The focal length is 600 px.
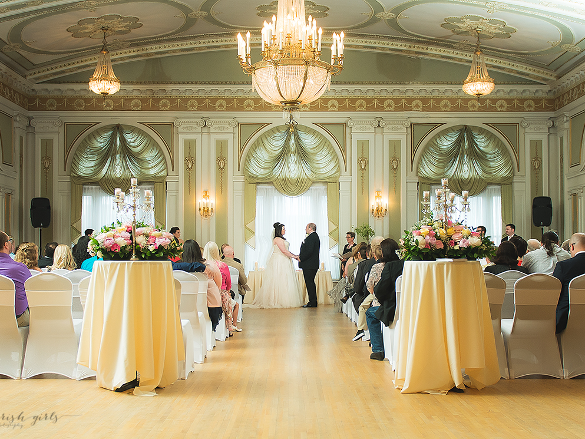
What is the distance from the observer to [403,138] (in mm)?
12405

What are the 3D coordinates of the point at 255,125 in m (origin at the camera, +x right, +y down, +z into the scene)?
(-0.77, -1.95, 12.45)

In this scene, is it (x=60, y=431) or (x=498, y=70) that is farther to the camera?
(x=498, y=70)

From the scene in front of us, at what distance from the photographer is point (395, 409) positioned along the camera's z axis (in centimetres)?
414

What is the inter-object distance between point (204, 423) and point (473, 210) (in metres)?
10.1

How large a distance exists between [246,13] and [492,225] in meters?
6.52

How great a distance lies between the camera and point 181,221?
12.3m

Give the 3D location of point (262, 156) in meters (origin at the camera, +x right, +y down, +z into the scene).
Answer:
(-0.62, -1.30, 12.41)

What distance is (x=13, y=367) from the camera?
4.99 meters

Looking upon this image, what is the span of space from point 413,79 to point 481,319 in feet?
28.4

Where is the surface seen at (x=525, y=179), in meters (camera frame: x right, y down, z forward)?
(4.75, -0.82, 12.37)

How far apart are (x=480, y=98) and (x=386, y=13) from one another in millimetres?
3197

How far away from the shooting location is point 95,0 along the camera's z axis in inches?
370

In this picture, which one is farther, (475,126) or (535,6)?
(475,126)

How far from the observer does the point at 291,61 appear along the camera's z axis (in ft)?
21.6

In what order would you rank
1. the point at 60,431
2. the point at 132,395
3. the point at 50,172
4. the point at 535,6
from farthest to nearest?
the point at 50,172 > the point at 535,6 > the point at 132,395 > the point at 60,431

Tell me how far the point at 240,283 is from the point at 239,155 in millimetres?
4462

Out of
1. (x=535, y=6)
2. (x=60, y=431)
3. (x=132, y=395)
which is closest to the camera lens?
(x=60, y=431)

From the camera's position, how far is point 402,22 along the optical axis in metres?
10.9

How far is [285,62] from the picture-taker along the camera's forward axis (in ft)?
21.6

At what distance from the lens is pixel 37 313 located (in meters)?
4.95

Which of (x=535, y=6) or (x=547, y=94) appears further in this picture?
(x=547, y=94)

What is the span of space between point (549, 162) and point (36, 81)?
10.5 metres
